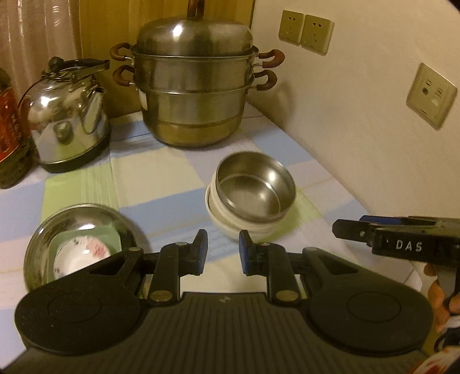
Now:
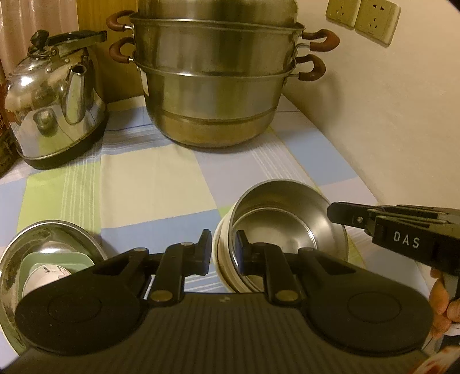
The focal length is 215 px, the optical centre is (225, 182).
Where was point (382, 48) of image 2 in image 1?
[321, 56]
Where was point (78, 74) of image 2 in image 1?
[100, 93]
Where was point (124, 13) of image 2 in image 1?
[122, 45]
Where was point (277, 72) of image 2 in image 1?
[240, 86]
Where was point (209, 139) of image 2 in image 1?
[194, 140]
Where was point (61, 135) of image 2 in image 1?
[76, 143]
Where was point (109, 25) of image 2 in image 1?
[112, 56]
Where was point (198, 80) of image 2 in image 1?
[184, 96]
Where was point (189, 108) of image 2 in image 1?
[179, 117]
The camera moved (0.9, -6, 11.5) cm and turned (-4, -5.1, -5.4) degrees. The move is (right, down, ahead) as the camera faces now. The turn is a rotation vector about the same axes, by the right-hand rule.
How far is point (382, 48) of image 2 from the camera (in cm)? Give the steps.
In image 1: (321, 56)
Lens distortion: too large to triangulate
Depth by eye ≈ 24.5 cm
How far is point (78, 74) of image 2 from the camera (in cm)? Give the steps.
In image 1: (100, 93)
Lens distortion: too large to triangulate
Depth by eye ≈ 20.2 cm
